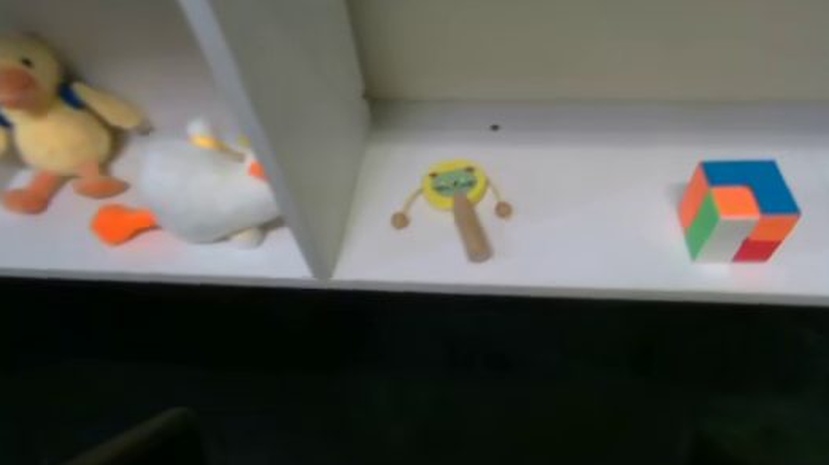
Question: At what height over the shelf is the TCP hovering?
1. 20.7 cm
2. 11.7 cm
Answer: 1.

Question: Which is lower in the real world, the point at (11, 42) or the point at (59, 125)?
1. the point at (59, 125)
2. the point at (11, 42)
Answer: 1.

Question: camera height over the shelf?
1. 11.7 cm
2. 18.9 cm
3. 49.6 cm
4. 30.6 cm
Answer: 4.

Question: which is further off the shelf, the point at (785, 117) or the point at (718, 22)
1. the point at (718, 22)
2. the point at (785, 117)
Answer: 1.

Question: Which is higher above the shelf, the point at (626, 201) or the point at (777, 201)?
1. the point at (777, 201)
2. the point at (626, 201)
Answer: 1.

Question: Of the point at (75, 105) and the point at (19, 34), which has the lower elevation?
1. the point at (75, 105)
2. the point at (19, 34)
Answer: 1.

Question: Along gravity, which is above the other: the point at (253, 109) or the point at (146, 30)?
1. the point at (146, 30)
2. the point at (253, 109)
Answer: 2.

